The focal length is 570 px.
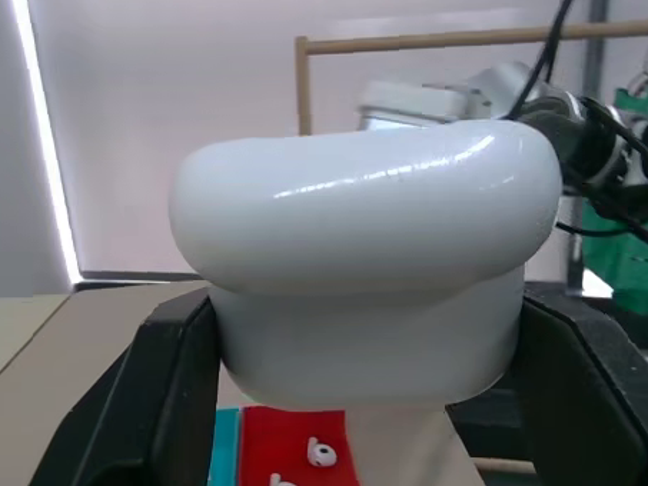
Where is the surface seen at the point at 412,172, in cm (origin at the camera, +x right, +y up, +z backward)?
(1.2, 0.9, -7.6)

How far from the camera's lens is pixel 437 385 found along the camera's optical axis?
92mm

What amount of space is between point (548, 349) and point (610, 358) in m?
0.013

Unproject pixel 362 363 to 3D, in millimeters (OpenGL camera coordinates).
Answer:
(6, -20, -92)

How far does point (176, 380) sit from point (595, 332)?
5.8 cm

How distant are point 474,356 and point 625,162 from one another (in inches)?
13.24

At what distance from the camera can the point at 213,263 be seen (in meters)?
0.078

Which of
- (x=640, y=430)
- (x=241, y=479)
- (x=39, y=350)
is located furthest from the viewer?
(x=39, y=350)

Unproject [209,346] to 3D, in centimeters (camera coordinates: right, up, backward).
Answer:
(-1.9, -1.7, -9.2)

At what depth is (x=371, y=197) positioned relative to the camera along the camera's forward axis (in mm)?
75

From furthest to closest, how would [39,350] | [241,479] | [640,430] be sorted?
[39,350] → [241,479] → [640,430]

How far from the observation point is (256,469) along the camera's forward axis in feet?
1.177

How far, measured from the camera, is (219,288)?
82 millimetres

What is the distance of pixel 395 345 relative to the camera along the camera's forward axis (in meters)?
0.090

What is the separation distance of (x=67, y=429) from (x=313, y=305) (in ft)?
0.130

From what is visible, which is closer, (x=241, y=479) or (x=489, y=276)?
(x=489, y=276)

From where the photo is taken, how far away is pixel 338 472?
35.5 cm

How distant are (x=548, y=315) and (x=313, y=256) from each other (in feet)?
0.124

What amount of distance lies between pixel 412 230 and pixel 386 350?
0.025 metres

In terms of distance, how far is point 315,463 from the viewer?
359 millimetres

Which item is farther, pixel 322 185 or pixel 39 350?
pixel 39 350

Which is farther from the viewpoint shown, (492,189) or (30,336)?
(30,336)

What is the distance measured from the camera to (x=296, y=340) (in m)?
0.091
